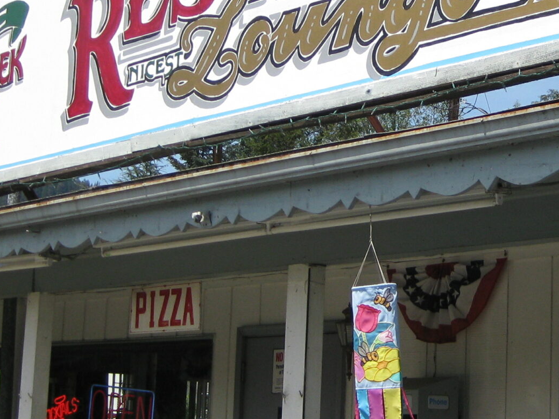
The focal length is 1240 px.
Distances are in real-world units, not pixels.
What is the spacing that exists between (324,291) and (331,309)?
1053 millimetres

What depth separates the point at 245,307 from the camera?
8786mm

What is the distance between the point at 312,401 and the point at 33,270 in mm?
2699

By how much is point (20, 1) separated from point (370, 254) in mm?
4367

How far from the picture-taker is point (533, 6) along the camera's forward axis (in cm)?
560

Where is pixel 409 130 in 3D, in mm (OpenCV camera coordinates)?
(500, -305, 4794)

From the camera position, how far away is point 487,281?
7196 millimetres

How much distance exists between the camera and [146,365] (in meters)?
9.71

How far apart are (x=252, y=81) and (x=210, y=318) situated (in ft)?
7.98

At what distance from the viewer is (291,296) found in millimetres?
6225

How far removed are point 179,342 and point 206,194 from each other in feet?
12.6

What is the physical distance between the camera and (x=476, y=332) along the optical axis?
24.1 ft

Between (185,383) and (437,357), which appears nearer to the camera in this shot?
(437,357)

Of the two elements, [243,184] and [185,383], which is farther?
[185,383]

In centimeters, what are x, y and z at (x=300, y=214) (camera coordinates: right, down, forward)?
(10, 2, 569)

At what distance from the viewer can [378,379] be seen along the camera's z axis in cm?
515

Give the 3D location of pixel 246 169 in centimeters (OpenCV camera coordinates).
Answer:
(-14, -18, 546)

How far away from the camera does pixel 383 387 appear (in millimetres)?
5148

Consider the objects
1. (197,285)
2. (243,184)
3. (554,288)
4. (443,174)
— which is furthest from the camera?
(197,285)

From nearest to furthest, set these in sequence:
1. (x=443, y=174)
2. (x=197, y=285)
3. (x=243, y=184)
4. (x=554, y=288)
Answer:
(x=443, y=174) → (x=243, y=184) → (x=554, y=288) → (x=197, y=285)

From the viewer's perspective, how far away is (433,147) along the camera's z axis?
4.66 meters

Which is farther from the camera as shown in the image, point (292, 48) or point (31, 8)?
point (31, 8)

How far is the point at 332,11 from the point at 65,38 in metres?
2.77
